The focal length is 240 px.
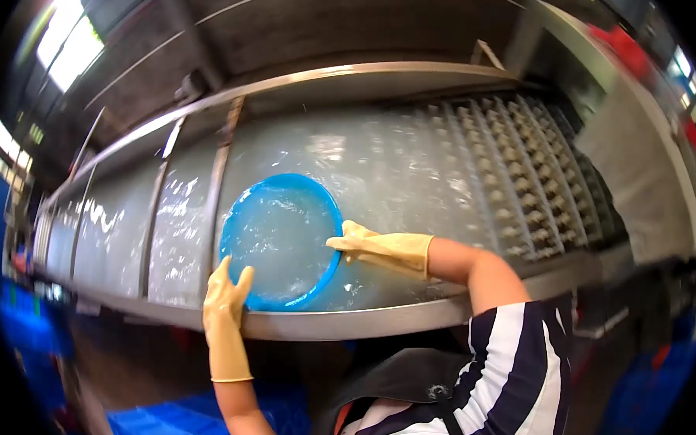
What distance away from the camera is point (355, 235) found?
1.635ft

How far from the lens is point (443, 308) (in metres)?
0.411

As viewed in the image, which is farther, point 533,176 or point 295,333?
point 533,176

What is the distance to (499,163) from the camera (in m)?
0.615

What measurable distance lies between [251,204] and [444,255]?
0.526 metres

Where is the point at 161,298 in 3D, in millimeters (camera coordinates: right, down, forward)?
(-632, 273, 597)

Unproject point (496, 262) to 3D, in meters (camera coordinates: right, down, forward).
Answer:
(0.224, 0.069, 0.312)

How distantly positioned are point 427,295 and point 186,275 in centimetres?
71.5

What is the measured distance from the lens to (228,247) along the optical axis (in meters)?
0.634

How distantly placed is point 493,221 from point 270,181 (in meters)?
0.636

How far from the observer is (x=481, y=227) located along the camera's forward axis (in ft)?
1.866

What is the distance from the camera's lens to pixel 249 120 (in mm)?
823

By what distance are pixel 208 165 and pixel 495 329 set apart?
94.2 cm

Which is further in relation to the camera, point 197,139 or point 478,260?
point 197,139

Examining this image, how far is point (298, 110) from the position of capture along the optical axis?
78.5 cm

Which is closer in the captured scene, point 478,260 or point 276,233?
point 478,260

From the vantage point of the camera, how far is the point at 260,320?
0.435 metres

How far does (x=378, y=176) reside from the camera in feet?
2.119

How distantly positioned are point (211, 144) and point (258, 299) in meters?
0.576

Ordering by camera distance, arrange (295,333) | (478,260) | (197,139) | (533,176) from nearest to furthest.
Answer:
1. (478,260)
2. (295,333)
3. (533,176)
4. (197,139)

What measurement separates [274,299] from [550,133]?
1.036m

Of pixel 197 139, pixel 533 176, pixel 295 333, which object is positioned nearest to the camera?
pixel 295 333

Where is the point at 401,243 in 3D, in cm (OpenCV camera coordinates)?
(9.7, 4.7, 42.8)
